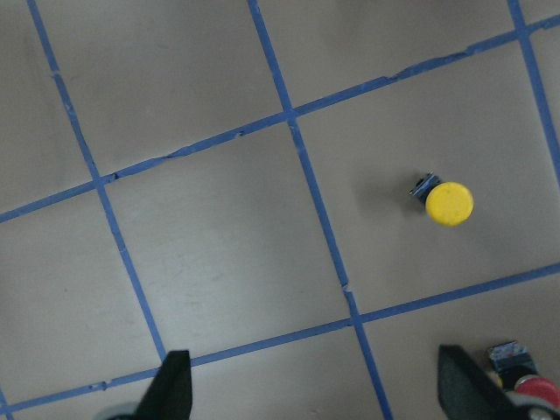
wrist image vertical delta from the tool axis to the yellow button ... 42 mm up
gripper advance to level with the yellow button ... 194 mm
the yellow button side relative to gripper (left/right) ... Right
